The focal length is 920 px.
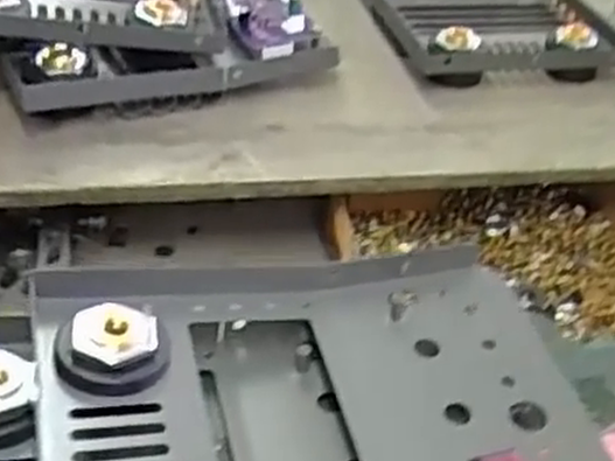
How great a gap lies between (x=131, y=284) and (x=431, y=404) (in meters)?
0.124

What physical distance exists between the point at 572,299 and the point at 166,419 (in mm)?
301

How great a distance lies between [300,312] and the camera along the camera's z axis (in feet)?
1.244

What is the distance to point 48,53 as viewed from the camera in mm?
527

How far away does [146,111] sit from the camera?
0.539m

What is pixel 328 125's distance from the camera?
0.550 meters

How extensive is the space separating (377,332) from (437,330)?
0.080ft

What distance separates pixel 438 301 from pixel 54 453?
16.0 centimetres

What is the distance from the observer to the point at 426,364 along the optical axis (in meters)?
0.358

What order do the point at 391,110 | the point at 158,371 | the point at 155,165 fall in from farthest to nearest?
the point at 391,110 > the point at 155,165 > the point at 158,371

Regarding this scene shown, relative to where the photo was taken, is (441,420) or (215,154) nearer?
(441,420)

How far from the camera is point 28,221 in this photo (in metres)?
0.540

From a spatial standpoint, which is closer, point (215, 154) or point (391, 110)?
point (215, 154)

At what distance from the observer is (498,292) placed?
0.396 metres

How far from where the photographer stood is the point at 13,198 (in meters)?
0.478

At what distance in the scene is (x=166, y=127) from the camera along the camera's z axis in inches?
20.82

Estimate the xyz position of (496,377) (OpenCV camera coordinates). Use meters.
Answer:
(0.073, 0.057, 0.352)

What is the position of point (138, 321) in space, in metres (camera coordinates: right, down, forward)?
(-0.058, 0.032, 0.334)

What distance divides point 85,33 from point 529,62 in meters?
0.271

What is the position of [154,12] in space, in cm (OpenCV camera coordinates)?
(-8.5, -12.3, 53.6)

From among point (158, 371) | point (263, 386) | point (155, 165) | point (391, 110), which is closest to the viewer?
point (158, 371)

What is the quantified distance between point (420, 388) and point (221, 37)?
27.4cm

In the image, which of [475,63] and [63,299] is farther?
[475,63]
